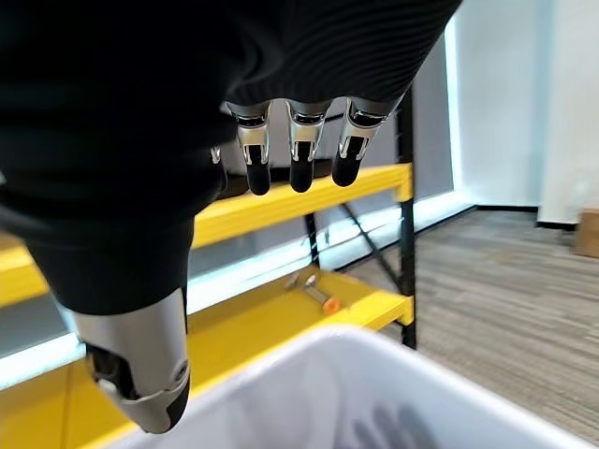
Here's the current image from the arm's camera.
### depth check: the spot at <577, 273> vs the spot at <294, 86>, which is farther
The spot at <577, 273>.

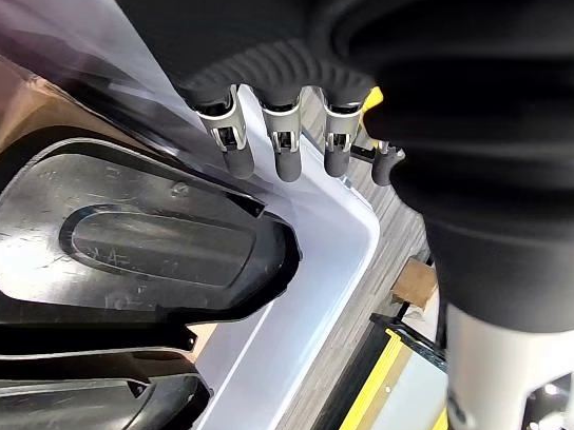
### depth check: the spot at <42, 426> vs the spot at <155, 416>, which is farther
The spot at <155, 416>.

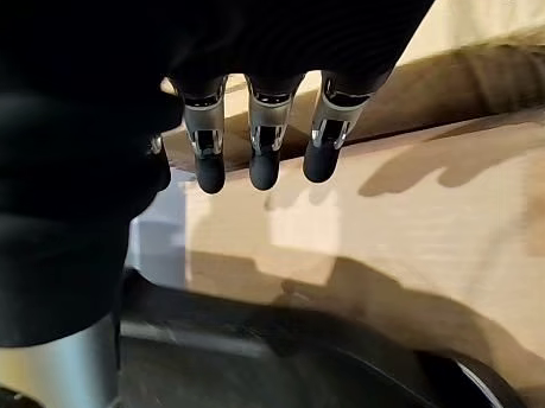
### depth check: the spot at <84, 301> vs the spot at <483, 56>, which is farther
The spot at <483, 56>.

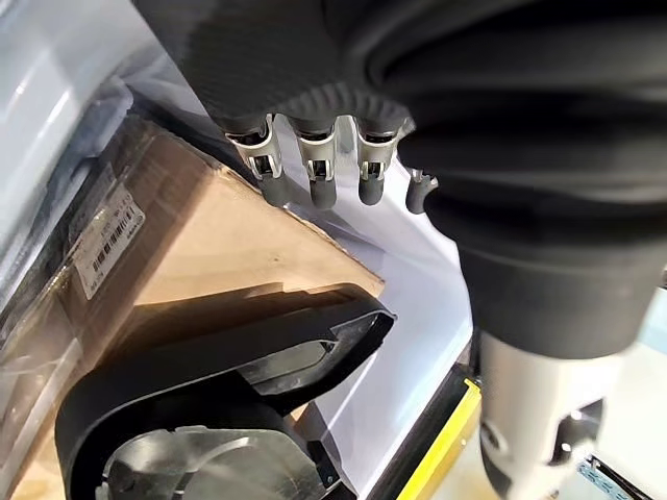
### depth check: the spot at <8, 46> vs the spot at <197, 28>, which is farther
The spot at <8, 46>.

